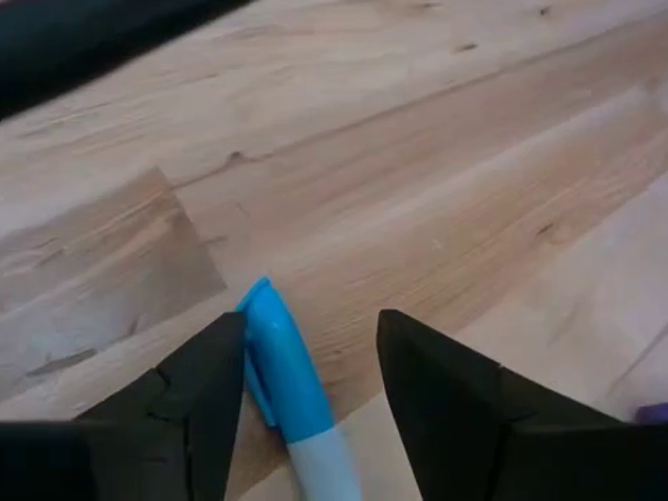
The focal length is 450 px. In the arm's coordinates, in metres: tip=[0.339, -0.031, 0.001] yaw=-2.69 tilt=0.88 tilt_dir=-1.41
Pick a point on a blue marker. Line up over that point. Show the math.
Blue marker: at (285, 383)
Where the gripper would land: (301, 343)
Gap right in the picture ≈ -0.008 m
Gap up in the picture ≈ -0.013 m
Picture right, in the arm's axes = (cos(yaw), sin(yaw)) = (cos(-2.69), sin(-2.69)) = (-0.900, -0.436)
Picture up, in the arm's axes = (-sin(yaw), cos(yaw)) = (0.436, -0.900)
Move = gap right × picture right + gap up × picture up = -0.008 × (-0.900, -0.436) + (-0.013) × (0.436, -0.900) = (0.002, 0.015) m
New position = tip + move = (0.339, -0.031) + (0.002, 0.015) = (0.341, -0.016) m
Length of the move = √(0.002² + 0.015²) = 0.015 m
Already lined up (within 0.02 m)? 0.015 < 0.02, so yes
